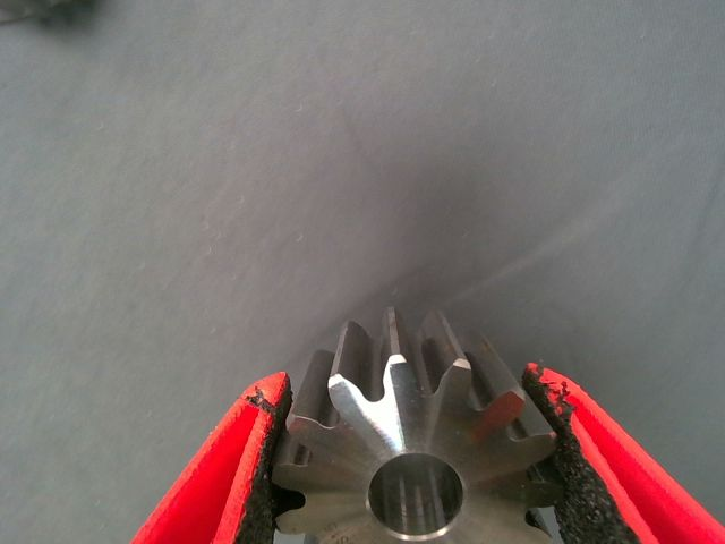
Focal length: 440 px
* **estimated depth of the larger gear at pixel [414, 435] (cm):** 7.1
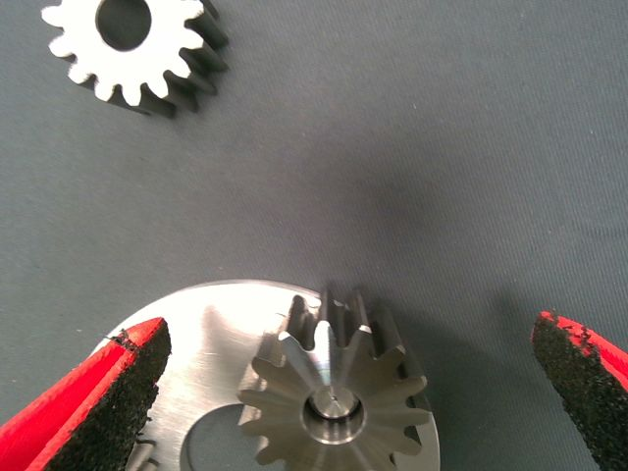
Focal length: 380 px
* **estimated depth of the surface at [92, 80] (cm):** 10.5
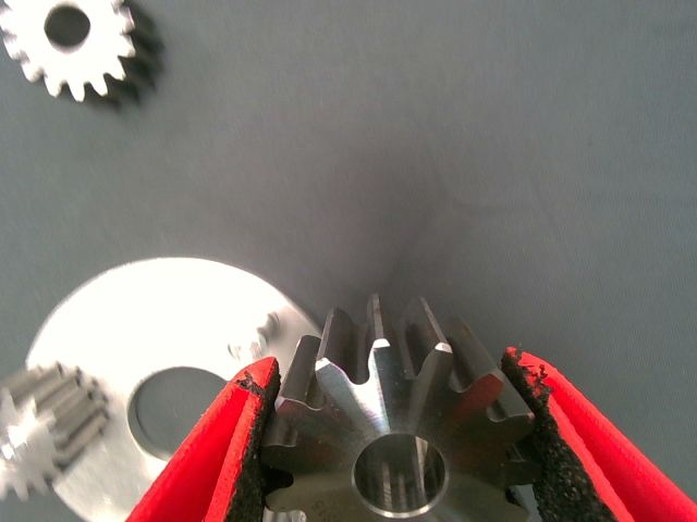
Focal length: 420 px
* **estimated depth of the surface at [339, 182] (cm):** 16.9
